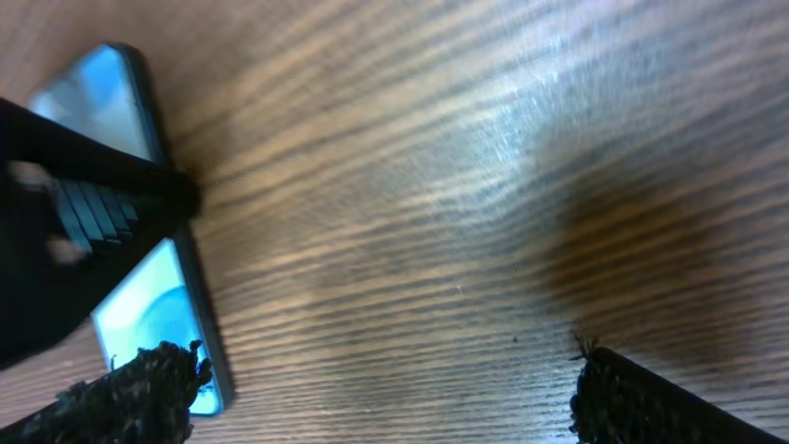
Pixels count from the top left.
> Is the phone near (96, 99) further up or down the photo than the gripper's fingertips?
up
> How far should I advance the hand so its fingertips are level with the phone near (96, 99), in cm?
10.1 centimetres
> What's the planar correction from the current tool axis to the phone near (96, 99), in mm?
125 millimetres to the left and 48 millimetres up
